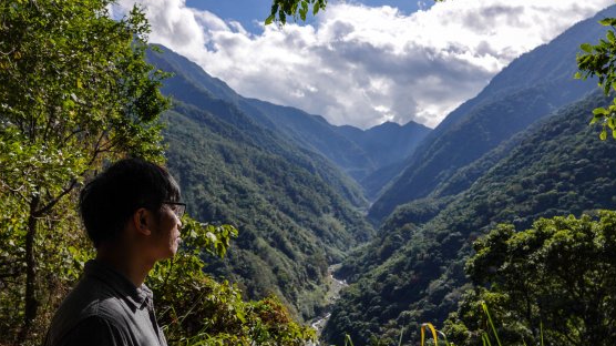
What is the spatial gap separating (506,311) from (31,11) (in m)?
21.1

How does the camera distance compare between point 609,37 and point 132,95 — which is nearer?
point 609,37

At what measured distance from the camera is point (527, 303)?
19274 millimetres

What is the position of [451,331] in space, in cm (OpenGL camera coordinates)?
(677, -745, -2065)

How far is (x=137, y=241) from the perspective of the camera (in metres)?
1.93

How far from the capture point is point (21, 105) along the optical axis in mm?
6657

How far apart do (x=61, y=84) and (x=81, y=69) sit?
459 millimetres

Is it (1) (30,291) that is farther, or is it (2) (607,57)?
(1) (30,291)

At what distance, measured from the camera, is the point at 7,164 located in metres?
5.32

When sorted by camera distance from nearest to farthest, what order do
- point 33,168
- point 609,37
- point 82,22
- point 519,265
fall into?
1. point 609,37
2. point 33,168
3. point 82,22
4. point 519,265

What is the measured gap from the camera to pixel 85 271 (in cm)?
177

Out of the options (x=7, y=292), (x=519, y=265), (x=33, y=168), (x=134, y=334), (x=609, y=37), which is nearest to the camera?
(x=134, y=334)

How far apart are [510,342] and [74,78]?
1717 cm

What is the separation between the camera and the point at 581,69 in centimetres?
381

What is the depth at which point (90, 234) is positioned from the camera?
187 cm

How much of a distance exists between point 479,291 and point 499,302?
2.24 m

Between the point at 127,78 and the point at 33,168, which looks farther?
the point at 127,78

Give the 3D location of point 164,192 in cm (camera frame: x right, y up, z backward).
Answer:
(-67, -9, -203)

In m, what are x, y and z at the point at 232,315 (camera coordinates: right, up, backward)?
(-0.95, -1.78, -5.46)

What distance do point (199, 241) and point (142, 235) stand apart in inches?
135

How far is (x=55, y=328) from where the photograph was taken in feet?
5.03

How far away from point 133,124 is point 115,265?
11.4 metres

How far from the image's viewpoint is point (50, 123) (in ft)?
29.7
